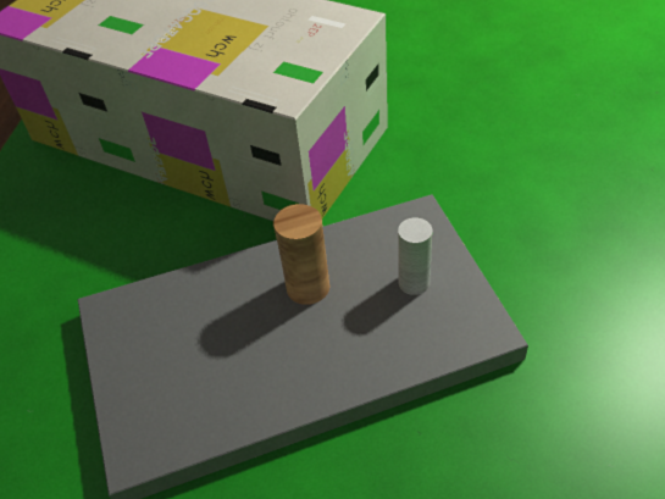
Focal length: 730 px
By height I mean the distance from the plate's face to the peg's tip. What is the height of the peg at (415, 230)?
38 mm
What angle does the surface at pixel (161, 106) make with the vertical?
0°
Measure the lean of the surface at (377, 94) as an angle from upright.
0°
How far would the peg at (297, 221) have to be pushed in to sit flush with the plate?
47 mm
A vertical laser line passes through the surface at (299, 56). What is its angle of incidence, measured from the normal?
0°
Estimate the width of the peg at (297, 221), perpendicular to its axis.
21 mm
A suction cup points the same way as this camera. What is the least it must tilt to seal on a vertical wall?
48°
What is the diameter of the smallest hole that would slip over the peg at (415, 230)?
16 mm
